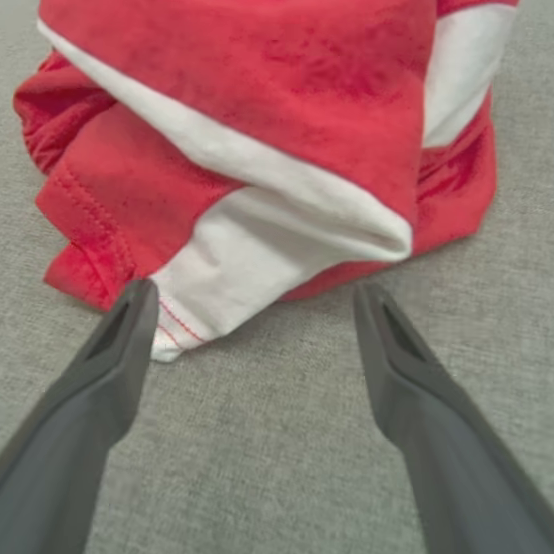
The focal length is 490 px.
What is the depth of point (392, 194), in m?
0.11
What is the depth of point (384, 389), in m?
0.08
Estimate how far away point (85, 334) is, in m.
0.15
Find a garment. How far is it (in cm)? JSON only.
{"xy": [252, 104], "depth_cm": 10.8}
